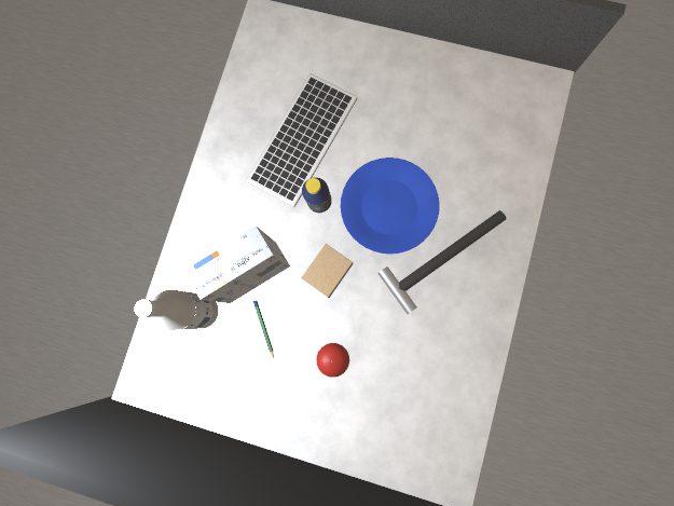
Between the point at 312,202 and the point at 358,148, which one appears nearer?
the point at 312,202

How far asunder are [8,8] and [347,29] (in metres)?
1.904

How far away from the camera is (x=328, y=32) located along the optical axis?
3.994ft

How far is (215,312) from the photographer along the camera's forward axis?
44.11 inches

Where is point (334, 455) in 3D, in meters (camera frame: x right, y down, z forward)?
(-0.004, 0.430, 1.089)

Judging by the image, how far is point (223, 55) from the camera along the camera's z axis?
7.071 feet

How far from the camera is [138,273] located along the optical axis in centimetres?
205.2

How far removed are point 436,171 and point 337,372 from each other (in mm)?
503

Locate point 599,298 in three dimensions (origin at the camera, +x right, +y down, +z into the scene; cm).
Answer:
(100.2, 17.3, 192.8)

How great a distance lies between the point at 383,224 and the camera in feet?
3.751

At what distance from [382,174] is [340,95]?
213 mm

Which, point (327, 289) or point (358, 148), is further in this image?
point (358, 148)

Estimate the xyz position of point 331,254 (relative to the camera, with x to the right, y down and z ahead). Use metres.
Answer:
(-0.012, 0.002, 1.110)

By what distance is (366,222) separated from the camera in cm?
114.6

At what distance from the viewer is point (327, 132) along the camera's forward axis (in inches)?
45.93

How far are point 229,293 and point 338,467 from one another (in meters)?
0.435

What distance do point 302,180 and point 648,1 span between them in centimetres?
188.0

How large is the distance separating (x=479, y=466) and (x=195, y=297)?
0.684 m

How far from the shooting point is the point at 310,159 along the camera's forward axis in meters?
1.161

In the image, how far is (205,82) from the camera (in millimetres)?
2144
